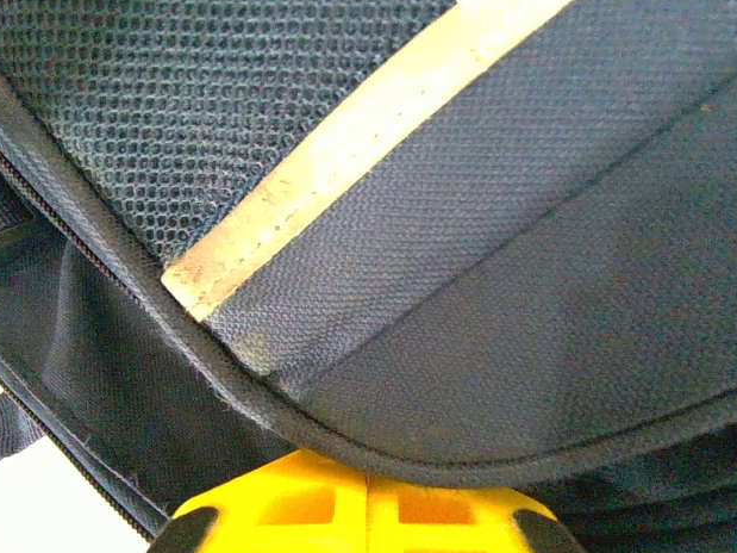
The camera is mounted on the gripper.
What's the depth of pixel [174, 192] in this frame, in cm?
roughly 6.8 centimetres
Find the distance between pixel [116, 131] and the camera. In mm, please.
roughly 68 millimetres
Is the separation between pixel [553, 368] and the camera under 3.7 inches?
yes
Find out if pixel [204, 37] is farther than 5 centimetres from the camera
yes
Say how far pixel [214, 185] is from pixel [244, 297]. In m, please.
roughly 0.016 metres
